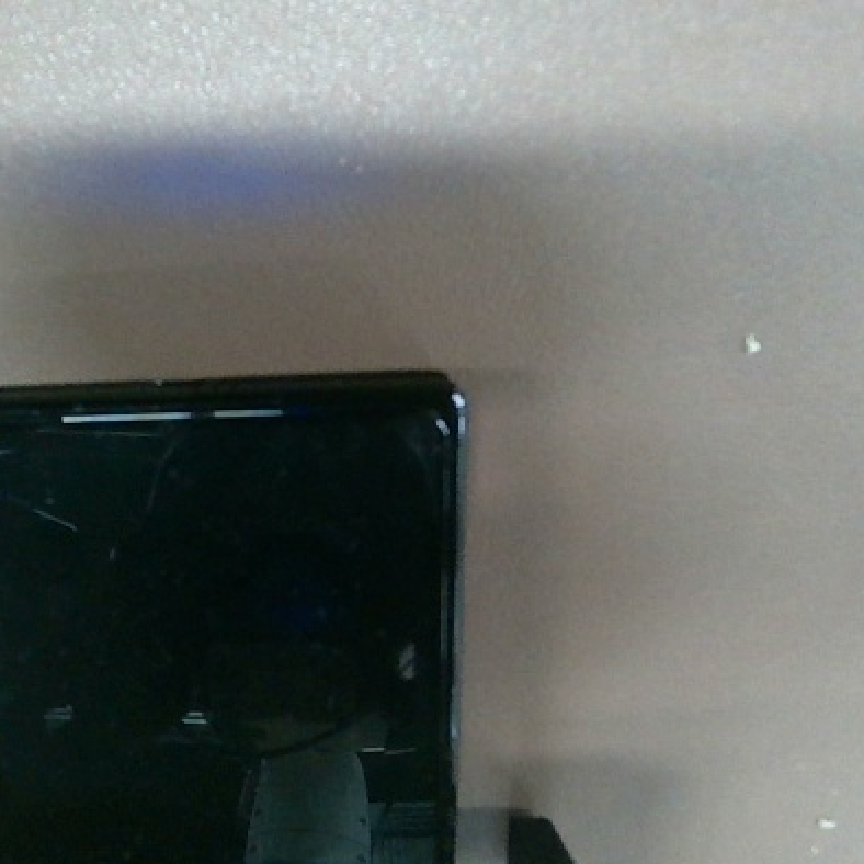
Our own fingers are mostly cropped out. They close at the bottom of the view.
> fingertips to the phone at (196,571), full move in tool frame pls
7 millimeters to the left, 60 millimeters up, 44 millimeters back
